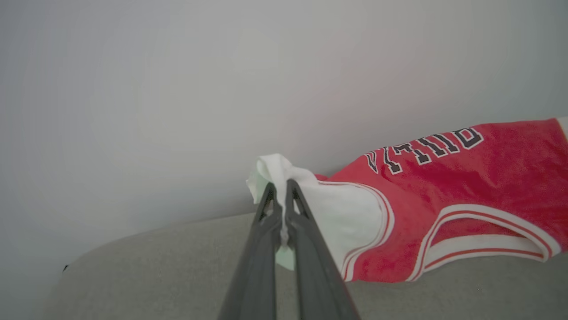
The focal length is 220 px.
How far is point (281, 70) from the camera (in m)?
0.287
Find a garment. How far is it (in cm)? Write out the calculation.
Location: (466, 186)
Edge pixels: (423, 137), (441, 265)
Size in the image = √((441 - 423)² + (265 - 137)²) = 129 px
Physical size ≈ 14.5 cm
Depth = focal length × physical size / size in the image = 220 × 14.5 / 129 = 24.7 cm
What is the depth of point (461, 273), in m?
0.209
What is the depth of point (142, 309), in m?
0.226
